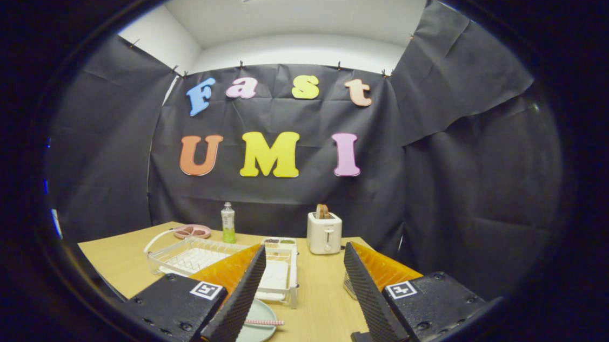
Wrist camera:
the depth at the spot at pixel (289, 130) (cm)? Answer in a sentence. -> The distance from the camera to the spot at pixel (289, 130) is 104.5 centimetres.
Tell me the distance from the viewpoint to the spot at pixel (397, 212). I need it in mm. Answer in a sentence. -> The spot at pixel (397, 212) is at a depth of 980 millimetres.
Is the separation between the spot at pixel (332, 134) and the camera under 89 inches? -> Yes
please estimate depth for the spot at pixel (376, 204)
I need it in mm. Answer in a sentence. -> The spot at pixel (376, 204) lies at roughly 1020 millimetres from the camera.
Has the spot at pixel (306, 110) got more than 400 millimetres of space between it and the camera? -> Yes
